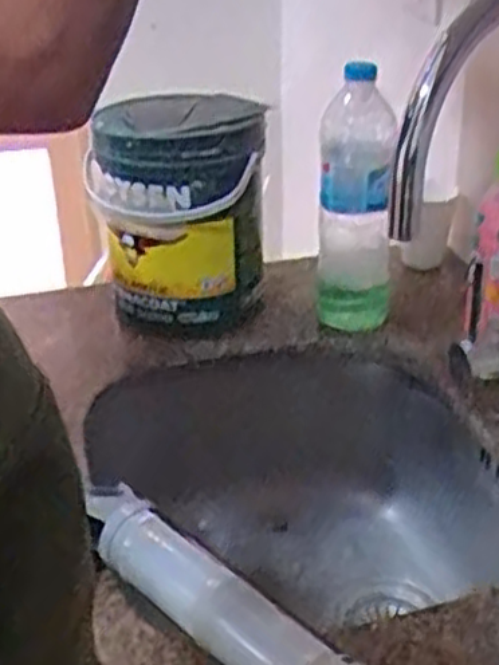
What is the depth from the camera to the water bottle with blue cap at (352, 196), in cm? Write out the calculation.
Edge pixels: (359, 59), (354, 332)
Physical span parallel to the image plane ~ 28.5 cm
Apparent span = sqrt((359 - 354)**2 + (332 - 59)**2) = 273 px
Focal length ~ 940 px
Depth = focal length * physical span / apparent span = 940 * 28.5 / 273 = 98.1 cm
